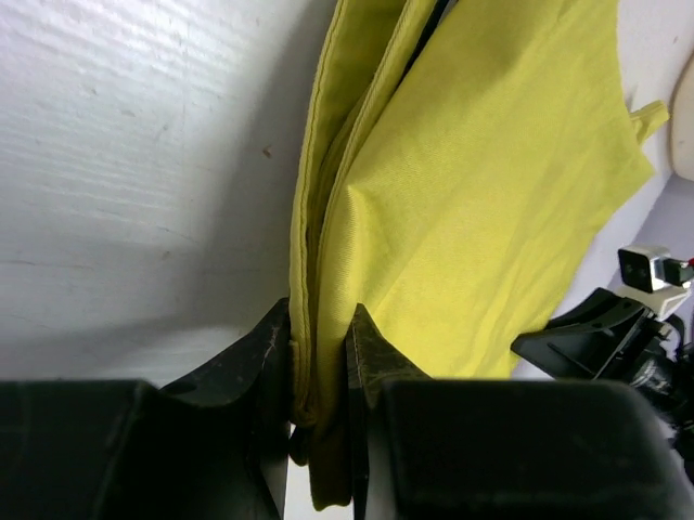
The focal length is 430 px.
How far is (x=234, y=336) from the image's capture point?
6.25 inches

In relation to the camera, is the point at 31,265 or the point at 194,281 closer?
the point at 31,265

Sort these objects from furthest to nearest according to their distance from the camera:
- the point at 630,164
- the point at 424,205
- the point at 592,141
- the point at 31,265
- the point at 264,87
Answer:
the point at 630,164, the point at 592,141, the point at 424,205, the point at 264,87, the point at 31,265

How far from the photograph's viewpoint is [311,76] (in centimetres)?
13.2

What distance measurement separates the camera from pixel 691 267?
1.294 ft

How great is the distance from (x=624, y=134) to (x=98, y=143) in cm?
36.5

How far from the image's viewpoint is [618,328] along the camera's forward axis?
0.379 m

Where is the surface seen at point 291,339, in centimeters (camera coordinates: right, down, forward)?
(-1.2, 1.9, 10.6)

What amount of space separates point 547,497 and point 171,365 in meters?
0.137

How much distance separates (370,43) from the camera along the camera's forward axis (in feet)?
0.439

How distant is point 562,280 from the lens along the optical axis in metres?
0.406

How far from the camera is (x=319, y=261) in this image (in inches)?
4.88

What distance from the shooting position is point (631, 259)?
414mm

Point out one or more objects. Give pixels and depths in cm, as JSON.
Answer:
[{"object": "trousers", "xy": [466, 195], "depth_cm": 20.5}]

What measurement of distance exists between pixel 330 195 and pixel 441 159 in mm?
51

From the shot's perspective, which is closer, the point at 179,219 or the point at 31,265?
the point at 31,265

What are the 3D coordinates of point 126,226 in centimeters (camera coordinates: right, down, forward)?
(-5.7, -1.0, 11.3)

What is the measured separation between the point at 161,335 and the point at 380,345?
0.075 m
